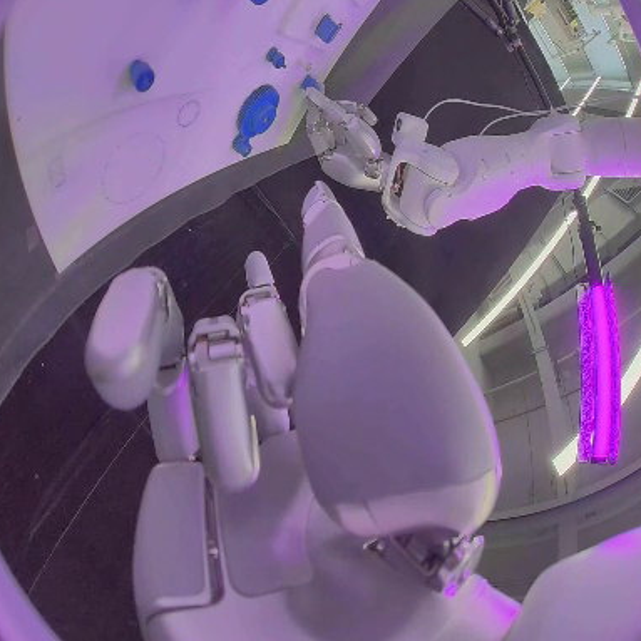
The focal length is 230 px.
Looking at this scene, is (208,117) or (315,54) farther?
(315,54)

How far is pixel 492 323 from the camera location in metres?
2.068

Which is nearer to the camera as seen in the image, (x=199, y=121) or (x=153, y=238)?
(x=199, y=121)

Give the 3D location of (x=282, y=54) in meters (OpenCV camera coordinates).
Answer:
(-0.043, -0.219, 0.165)

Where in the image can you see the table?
[92, 124]

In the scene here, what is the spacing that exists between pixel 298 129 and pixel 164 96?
0.328 metres

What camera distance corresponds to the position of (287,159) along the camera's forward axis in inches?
17.94

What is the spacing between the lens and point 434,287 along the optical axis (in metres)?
1.061

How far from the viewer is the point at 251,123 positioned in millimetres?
216

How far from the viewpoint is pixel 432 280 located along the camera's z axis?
3.444 feet

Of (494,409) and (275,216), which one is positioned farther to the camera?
(494,409)

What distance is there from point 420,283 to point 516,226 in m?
0.627

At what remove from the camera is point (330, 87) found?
1.061ft

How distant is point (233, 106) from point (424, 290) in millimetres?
1078

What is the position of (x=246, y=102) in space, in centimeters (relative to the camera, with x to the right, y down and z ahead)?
(-8.6, -19.3, 19.7)

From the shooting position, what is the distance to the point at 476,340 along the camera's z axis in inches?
83.83

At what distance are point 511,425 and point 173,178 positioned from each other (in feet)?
10.070

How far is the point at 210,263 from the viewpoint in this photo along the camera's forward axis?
78.7cm
